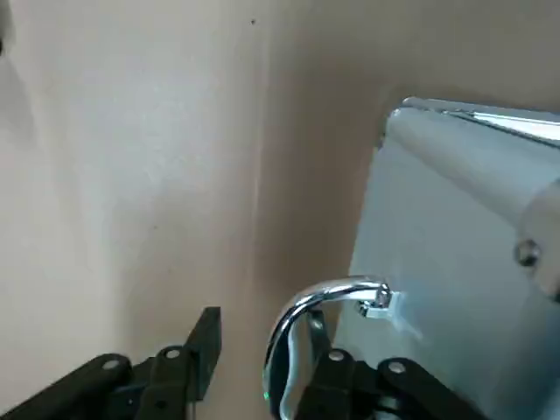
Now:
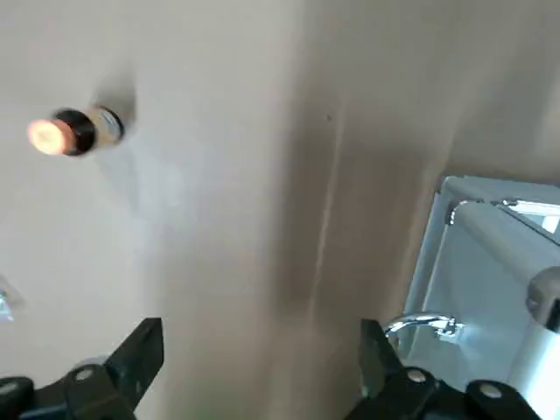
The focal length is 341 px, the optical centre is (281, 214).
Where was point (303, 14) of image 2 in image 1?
out of view
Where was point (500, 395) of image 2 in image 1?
on the gripper
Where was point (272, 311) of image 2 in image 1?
[209, 270]
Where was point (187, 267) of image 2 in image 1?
[106, 218]
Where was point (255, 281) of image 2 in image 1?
[185, 234]
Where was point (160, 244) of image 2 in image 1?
[71, 191]
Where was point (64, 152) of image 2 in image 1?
out of view
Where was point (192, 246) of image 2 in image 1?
[107, 193]
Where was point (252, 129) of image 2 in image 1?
[158, 41]
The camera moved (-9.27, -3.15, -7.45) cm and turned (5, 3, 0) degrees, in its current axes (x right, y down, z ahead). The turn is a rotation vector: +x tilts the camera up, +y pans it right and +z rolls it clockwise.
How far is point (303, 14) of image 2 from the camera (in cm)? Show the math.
In image 1: out of view, so can't triangulate
Estimated depth ≈ 34.2 cm
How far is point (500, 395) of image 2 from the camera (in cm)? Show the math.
In image 1: it moves with the camera, so can't triangulate
Estimated depth ≈ 8.7 cm
